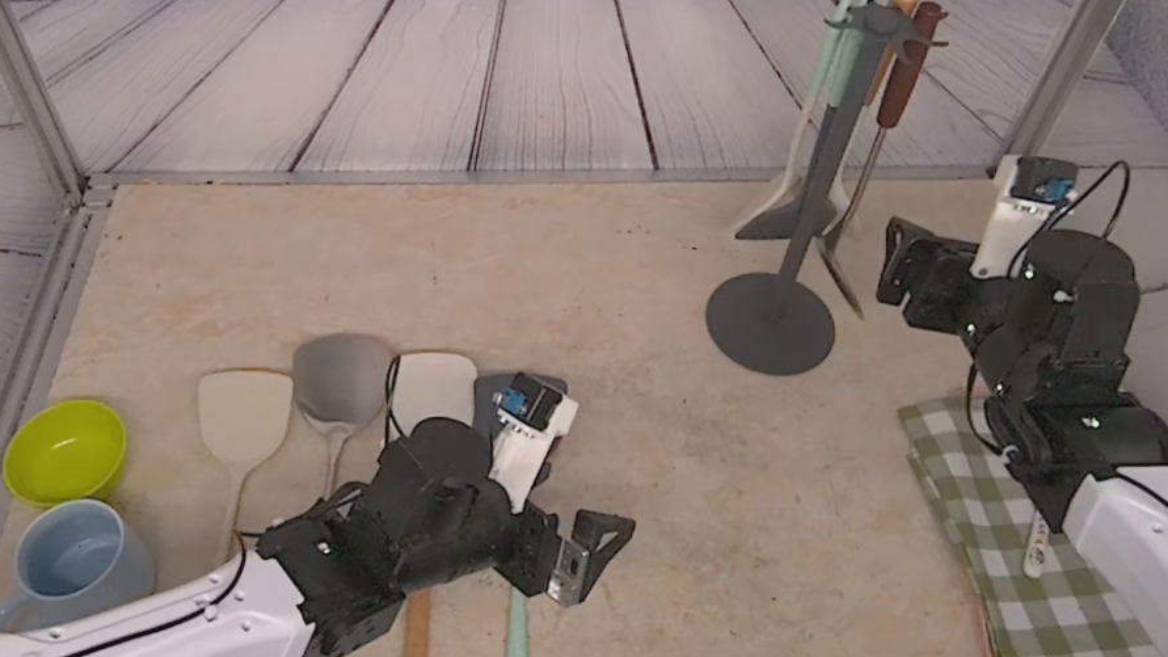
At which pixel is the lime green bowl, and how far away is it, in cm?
(66, 450), 97.8 cm
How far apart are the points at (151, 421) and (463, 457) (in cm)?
50.8
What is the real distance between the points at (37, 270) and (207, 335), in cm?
27.6
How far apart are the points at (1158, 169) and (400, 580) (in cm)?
86.8
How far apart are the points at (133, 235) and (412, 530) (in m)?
0.710
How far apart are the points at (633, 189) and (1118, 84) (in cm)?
53.4
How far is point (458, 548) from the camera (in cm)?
67.0
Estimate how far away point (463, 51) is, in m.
1.136
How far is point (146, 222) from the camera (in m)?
1.207
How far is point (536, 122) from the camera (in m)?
1.213
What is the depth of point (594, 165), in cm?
126.8
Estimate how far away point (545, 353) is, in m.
1.069
